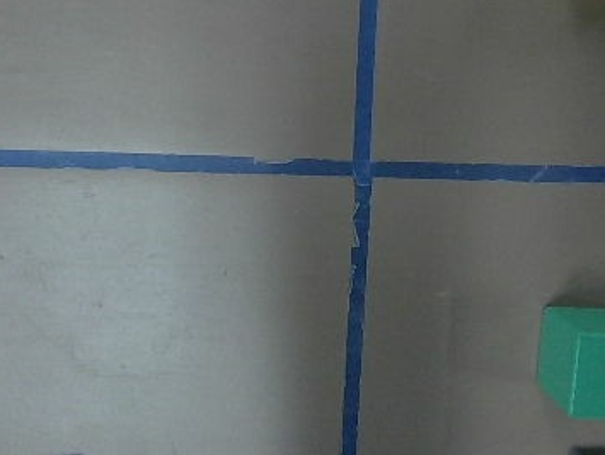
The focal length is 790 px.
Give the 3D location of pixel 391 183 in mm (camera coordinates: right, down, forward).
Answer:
(51, -26, 461)

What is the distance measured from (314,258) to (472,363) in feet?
0.383

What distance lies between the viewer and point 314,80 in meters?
0.445

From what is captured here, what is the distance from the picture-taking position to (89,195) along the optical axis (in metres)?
0.449

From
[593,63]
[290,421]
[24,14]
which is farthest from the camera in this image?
[290,421]

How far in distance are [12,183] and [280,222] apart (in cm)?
15.5

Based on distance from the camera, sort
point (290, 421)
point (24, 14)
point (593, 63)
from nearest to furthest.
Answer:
point (24, 14)
point (593, 63)
point (290, 421)

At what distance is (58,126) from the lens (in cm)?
43.9

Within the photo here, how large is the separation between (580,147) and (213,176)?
0.697ft

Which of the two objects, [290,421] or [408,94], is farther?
[290,421]

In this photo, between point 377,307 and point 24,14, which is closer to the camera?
point 24,14

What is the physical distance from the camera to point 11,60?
42.9 centimetres

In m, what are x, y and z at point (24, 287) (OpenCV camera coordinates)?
(-0.163, 0.035, 0.457)

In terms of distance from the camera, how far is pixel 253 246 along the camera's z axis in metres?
0.463

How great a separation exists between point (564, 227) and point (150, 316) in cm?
24.9

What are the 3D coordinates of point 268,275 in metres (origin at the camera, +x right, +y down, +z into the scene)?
(-0.020, 0.028, 0.467)

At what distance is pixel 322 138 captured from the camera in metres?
0.453

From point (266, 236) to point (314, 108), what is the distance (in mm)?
79

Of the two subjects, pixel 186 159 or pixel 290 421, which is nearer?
pixel 186 159

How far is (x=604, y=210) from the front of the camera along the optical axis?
0.474 metres

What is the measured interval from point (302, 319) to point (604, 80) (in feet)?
0.727

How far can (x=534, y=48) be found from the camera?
45.1cm

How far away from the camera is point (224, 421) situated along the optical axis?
1.588 ft
